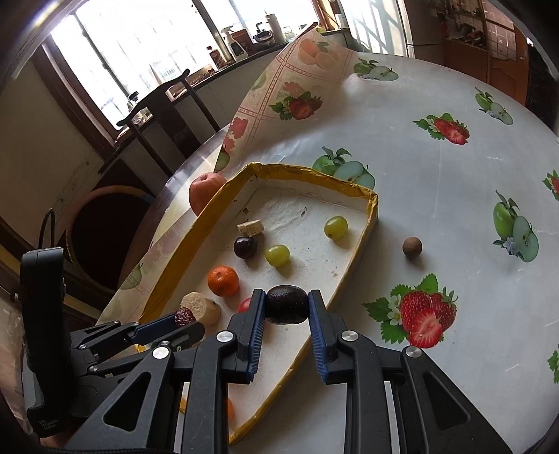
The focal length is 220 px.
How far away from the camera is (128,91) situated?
0.75 m

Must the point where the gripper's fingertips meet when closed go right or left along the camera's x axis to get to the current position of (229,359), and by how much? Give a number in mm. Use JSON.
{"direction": "left", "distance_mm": 23}

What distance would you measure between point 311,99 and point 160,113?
3.069ft

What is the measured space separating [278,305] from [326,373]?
2.17 inches

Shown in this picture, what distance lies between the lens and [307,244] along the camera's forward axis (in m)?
0.24

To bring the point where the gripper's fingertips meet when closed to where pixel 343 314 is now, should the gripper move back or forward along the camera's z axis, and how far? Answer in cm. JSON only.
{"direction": "forward", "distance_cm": 6.4}

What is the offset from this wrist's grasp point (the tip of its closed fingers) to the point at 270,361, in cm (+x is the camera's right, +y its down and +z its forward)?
(-1.6, 8.3, 5.8)

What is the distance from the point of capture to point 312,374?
17.1 centimetres

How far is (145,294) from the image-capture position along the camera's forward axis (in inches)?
10.63

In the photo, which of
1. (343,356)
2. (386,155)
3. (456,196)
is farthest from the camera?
(386,155)

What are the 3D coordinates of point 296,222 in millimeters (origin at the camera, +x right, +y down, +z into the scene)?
(13, -22, 266)

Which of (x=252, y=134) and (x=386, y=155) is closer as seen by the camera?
(x=386, y=155)

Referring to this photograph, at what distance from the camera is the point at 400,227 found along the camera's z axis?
21.4 cm

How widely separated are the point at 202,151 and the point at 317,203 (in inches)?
18.80

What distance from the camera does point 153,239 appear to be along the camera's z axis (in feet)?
1.41

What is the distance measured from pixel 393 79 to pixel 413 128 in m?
0.14

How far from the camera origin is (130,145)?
2.765 feet

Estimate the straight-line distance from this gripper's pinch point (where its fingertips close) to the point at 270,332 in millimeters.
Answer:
96

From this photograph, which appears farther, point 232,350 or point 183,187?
point 183,187

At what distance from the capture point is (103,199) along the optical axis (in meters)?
0.89

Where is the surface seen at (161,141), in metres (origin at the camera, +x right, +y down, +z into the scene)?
(-0.662, -0.529, 0.927)

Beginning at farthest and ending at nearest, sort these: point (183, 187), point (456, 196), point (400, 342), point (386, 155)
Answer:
point (183, 187)
point (386, 155)
point (456, 196)
point (400, 342)

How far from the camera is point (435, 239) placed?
0.19 metres

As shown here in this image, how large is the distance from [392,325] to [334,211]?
14.7 centimetres

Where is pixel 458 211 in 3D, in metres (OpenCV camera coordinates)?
(0.201, -0.034, 0.188)

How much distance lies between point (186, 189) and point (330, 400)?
520 mm

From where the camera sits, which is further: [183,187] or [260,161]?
[183,187]
